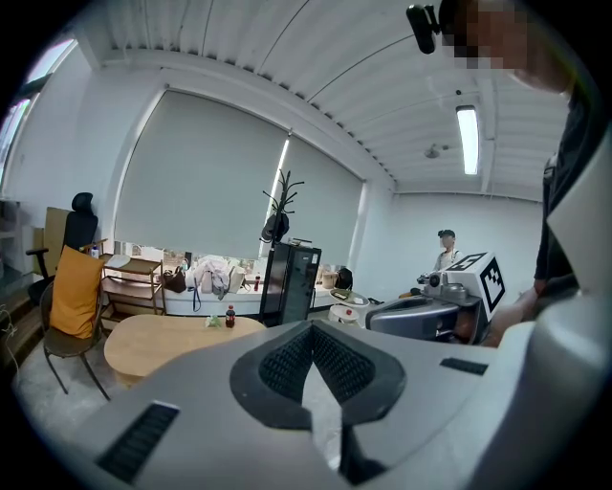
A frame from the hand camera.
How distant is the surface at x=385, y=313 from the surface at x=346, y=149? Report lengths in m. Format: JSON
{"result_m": 2.59}
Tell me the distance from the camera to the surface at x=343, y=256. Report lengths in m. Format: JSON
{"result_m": 2.76}
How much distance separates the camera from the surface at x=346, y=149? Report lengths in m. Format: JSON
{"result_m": 2.06}
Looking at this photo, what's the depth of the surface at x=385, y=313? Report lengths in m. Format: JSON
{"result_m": 0.15}
